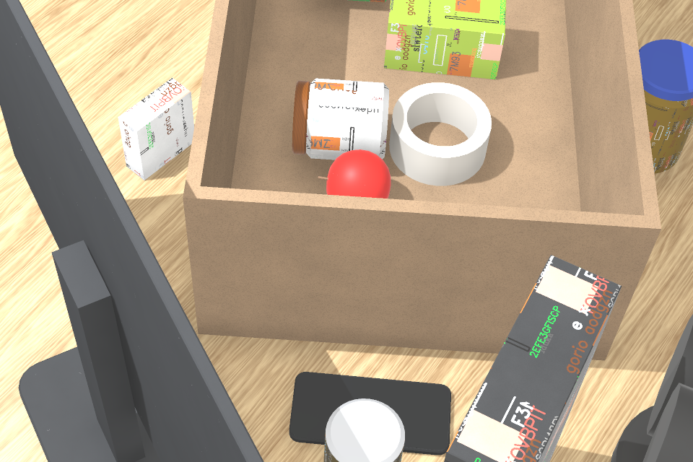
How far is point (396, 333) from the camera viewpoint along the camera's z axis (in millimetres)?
1167

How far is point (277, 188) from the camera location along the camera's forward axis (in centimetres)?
129.2

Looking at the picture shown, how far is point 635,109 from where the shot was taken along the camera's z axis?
3.568 ft

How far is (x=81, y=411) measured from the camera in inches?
44.13

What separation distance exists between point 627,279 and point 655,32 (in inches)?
19.51

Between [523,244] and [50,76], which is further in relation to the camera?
[523,244]

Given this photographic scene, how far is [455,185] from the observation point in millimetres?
1305

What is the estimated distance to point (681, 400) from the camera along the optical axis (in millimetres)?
840

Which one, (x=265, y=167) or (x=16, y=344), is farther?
(x=265, y=167)

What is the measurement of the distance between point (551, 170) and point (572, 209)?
0.182 ft

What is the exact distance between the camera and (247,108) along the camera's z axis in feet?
4.45

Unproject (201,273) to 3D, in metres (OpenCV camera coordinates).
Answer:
(-0.131, 0.038, 1.099)

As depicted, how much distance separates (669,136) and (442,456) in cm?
42.5

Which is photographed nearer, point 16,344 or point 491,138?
point 16,344

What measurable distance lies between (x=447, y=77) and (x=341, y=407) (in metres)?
0.52

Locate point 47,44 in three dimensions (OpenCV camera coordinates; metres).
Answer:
(-0.348, -0.217, 1.406)

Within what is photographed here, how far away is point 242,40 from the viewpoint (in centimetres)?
131.6

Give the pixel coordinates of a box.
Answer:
(157, 128)
